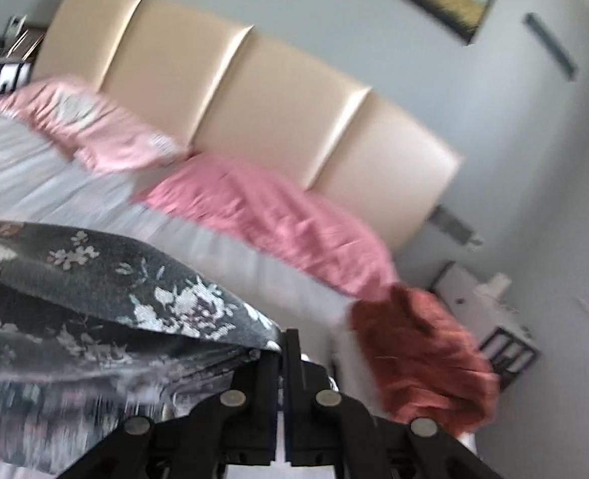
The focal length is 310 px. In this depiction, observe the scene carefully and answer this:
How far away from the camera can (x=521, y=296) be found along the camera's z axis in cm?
122.5

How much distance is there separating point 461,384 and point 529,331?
115.5 centimetres

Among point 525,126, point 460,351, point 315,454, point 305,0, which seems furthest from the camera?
point 525,126

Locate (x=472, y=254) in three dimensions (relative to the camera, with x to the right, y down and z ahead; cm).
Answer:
(85.5, 6.0, 131.4)

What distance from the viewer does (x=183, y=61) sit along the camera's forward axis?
34.98 inches

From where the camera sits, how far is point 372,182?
42.39 inches

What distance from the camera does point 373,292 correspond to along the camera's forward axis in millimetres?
776

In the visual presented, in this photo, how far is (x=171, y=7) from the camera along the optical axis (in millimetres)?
799

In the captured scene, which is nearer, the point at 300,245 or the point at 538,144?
the point at 300,245

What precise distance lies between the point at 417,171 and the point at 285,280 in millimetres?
692

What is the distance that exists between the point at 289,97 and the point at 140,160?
0.511 meters

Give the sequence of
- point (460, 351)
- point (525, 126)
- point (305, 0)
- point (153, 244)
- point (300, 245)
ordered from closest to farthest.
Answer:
point (460, 351) → point (153, 244) → point (300, 245) → point (305, 0) → point (525, 126)

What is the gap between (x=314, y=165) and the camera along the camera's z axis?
3.489 feet

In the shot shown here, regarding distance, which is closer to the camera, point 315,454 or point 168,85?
point 315,454

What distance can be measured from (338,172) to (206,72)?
575 mm

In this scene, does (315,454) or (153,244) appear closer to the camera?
(315,454)

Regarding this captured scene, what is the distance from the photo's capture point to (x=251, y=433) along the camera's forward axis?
0.221 ft

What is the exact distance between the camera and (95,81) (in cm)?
88.2

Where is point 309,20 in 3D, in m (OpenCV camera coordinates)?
(0.062, -0.786, 0.914)

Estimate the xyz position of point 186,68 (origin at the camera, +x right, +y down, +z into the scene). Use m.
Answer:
(-0.361, -0.592, 0.901)

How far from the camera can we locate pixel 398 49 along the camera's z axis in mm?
953

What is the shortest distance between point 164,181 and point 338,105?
24.08 inches

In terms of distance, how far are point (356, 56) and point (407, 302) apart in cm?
92.5
